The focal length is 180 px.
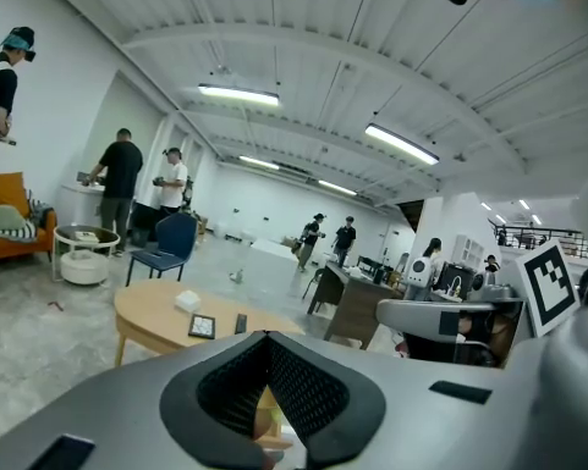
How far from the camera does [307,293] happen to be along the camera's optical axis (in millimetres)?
3086

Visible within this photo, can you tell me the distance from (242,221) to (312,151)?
100.08 inches

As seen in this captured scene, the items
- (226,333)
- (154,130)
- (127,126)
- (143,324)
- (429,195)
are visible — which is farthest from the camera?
(429,195)

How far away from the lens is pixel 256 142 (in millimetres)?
4390

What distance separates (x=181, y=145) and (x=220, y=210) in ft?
6.542

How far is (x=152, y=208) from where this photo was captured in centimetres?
235.2

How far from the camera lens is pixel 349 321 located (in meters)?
1.527

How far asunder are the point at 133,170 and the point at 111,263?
112.7cm

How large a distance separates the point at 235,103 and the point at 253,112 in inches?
15.41

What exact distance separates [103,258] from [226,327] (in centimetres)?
152.1

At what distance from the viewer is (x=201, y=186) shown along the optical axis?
15.037 feet

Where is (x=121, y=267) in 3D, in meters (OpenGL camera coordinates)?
(-1.900, -0.369, -1.490)

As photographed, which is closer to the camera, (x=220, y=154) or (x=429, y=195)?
(x=429, y=195)

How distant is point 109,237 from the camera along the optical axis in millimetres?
1168

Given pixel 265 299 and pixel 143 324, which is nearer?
pixel 143 324

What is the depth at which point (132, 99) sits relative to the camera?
1.862 meters

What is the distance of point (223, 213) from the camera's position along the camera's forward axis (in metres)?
4.794

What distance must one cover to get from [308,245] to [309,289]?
1333 mm

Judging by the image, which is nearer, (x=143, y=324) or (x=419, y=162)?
(x=143, y=324)

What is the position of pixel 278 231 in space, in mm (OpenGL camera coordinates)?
(-426, 100, -4940)

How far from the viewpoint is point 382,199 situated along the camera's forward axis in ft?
16.722

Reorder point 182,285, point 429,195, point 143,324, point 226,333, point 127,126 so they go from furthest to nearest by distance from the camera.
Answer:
1. point 429,195
2. point 127,126
3. point 182,285
4. point 226,333
5. point 143,324

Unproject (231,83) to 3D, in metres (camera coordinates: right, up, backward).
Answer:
(-0.836, 2.250, -2.144)
